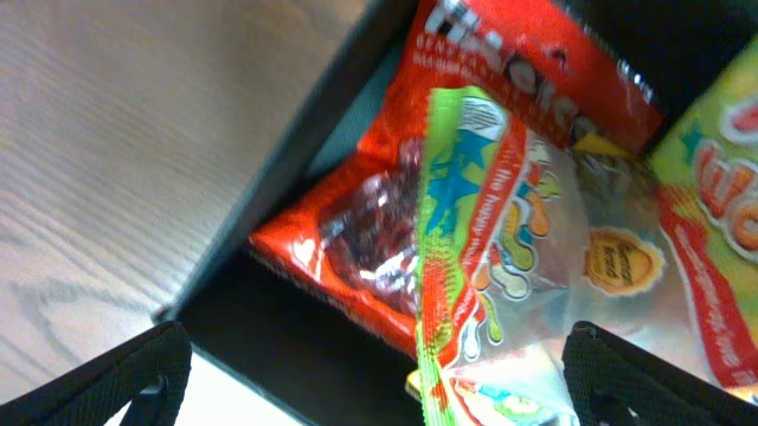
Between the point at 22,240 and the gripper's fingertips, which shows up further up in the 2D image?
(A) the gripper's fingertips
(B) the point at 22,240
(B) the point at 22,240
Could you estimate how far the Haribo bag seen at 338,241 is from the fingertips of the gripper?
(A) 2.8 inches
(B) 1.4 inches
(A) 2.8 inches
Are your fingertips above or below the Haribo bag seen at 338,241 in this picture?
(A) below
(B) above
(A) below
